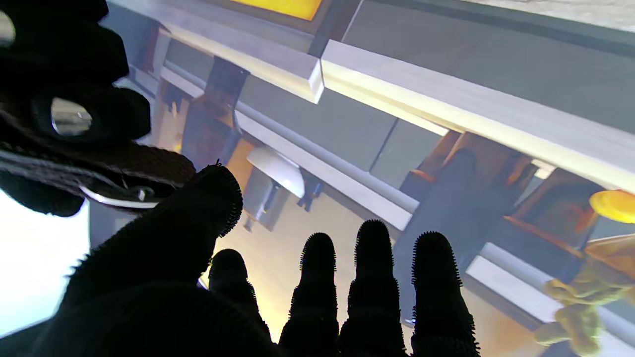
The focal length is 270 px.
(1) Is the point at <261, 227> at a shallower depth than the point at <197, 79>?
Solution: yes
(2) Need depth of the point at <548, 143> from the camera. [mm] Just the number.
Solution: 282
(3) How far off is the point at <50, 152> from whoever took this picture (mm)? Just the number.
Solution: 104
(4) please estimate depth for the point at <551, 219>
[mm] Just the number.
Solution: 279
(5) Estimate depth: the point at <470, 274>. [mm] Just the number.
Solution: 319
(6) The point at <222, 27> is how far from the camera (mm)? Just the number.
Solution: 567
